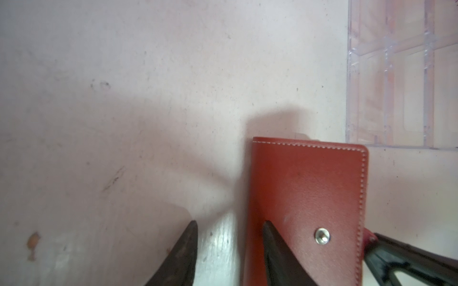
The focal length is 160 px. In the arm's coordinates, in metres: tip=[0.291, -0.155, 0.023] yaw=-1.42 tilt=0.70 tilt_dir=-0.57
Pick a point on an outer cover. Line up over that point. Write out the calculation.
Outer cover: at (309, 193)
Where the gripper would land: (221, 223)
Offset right in the image ≈ 0.040 m
Offset up in the image ≈ 0.021 m
Image right, in the arm's axes = (cos(yaw), sin(yaw)) = (cos(-1.42), sin(-1.42)) = (0.150, -0.989)
Image up, in the arm's axes = (-sin(yaw), cos(yaw)) = (0.989, 0.150)
Move = offset right × image right + offset up × image up = 0.040 × (0.150, -0.989) + 0.021 × (0.989, 0.150) = (0.027, -0.036) m
New position = tip + move = (0.291, -0.155) + (0.027, -0.036) = (0.318, -0.191) m
Distance to move = √(0.027² + (-0.036)²) = 0.045 m
Lined up before the move (within 0.02 m)? 0.045 ≥ 0.02, so no
